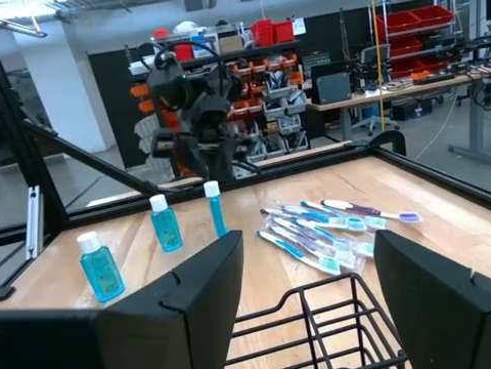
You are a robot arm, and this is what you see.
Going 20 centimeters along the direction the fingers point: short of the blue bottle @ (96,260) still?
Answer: Yes
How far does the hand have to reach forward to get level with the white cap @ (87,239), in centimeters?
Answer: 26.4 centimeters
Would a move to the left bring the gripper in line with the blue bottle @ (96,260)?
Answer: Yes
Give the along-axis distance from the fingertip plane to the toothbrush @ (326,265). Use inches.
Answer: 9.6 inches
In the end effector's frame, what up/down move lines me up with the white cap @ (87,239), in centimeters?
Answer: Down 15.0 centimeters
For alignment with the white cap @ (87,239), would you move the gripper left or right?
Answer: Left
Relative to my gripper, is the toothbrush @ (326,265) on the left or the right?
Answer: Right
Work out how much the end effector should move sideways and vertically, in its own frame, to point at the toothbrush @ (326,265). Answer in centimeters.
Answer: Right 4.9 centimeters; down 17.4 centimeters
